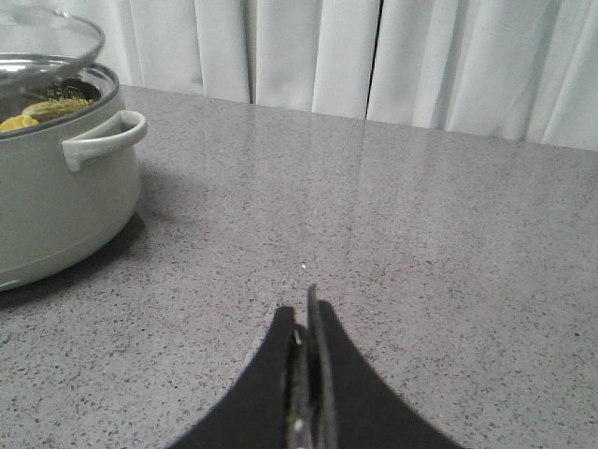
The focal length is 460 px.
distance camera the spot at pixel x=31, y=108
A) 85.4 cm B) 47.4 cm C) 153.9 cm D) 26.3 cm
-> B) 47.4 cm
Are the camera and the spot at pixel x=165, y=110 separated by more than 34 cm?
A) Yes B) No
-> A) Yes
i need the depth for the spot at pixel x=247, y=248
A) 80.8 cm B) 43.7 cm
-> B) 43.7 cm
camera to the spot at pixel x=225, y=248 distance pls
A) 77.9 cm B) 43.5 cm
-> B) 43.5 cm
